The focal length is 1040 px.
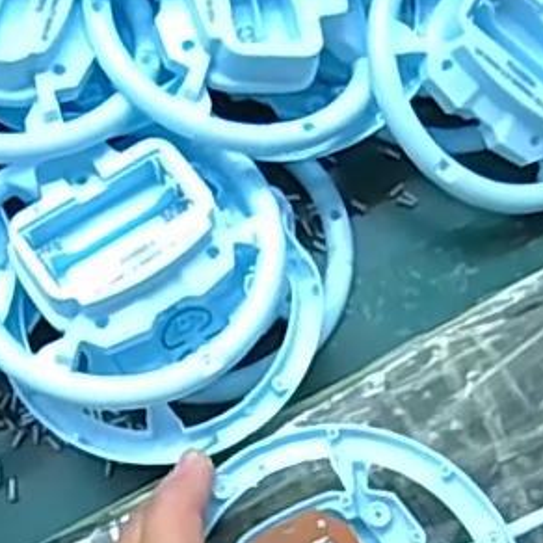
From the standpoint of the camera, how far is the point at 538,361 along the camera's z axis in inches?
13.43

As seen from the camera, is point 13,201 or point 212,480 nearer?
point 212,480

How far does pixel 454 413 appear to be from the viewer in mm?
336

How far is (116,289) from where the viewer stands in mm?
309

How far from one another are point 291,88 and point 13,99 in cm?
9.0

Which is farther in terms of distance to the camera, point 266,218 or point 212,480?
point 266,218

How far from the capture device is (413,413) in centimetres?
33.6

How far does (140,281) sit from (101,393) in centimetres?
3.6

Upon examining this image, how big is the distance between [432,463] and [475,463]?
2.7 cm

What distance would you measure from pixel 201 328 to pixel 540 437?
0.113 m

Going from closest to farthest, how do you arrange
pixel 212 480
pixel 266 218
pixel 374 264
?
pixel 212 480
pixel 266 218
pixel 374 264

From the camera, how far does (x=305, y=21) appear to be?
33.7 centimetres

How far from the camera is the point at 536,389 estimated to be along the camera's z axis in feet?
1.111

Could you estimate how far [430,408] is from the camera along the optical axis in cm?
33.6

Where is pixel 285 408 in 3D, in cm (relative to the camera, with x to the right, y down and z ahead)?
(0.4, 4.4, 33.5)

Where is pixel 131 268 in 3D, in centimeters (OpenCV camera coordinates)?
(-4.2, -0.1, 31.2)

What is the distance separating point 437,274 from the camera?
1.221ft

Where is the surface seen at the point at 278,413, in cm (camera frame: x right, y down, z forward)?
(0.2, 4.5, 33.4)

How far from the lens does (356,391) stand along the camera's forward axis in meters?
0.339

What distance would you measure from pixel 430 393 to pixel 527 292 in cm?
4.7

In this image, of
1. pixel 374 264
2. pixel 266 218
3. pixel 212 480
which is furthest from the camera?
pixel 374 264

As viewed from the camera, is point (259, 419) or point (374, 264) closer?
point (259, 419)

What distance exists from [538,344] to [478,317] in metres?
0.021
